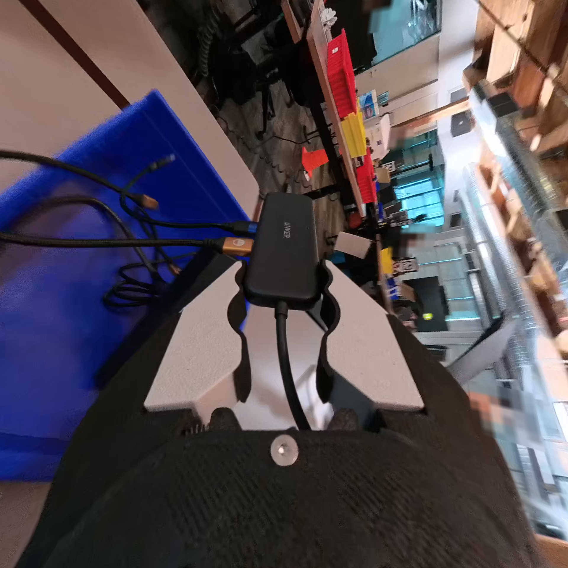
Is the orange plug located at column 237, row 245 more distant from the camera than 20 centimetres?

No.

depth of the blue bin located at column 92, row 307

From where the picture was taken, the blue bin located at column 92, row 307 is about 23.8 centimetres away.

How far away does the blue plug located at column 245, row 227 sit from the point where this was shot?

The blue plug located at column 245, row 227 has a depth from the camera of 17.1 centimetres.

